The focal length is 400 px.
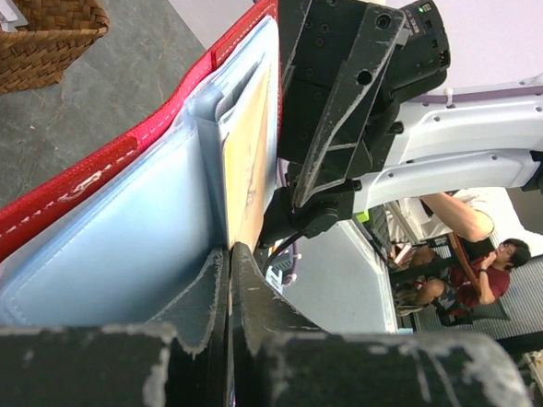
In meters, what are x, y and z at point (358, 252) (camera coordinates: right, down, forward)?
(0.190, 0.109, 0.905)

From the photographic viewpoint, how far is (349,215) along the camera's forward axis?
1.540 feet

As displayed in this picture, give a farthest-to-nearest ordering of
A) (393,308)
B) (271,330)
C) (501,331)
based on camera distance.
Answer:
(501,331)
(393,308)
(271,330)

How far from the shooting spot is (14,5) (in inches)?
12.58

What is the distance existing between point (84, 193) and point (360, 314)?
73.2 cm

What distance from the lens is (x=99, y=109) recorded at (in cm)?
37.5

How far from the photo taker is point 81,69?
37.4 centimetres

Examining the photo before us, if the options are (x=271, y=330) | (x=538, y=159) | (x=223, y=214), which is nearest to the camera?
(x=271, y=330)

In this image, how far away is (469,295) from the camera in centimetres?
343.0

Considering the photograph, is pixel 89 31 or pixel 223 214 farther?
pixel 89 31

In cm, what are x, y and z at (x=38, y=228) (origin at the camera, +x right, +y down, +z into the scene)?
(-5.0, 0.5, 8.1)

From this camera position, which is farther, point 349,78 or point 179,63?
point 179,63

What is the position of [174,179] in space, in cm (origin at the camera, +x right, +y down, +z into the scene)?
(-2.6, -0.7, 10.6)

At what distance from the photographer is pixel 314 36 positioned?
23.9 cm

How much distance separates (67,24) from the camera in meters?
0.319

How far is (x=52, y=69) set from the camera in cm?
30.2

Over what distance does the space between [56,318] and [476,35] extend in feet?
2.406

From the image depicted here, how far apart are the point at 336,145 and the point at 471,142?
0.805 feet

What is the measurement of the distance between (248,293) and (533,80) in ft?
1.425

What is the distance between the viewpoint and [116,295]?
0.099m

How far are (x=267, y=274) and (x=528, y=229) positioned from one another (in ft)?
2.884

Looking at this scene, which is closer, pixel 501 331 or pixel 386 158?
pixel 386 158

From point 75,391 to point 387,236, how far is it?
1.125 metres
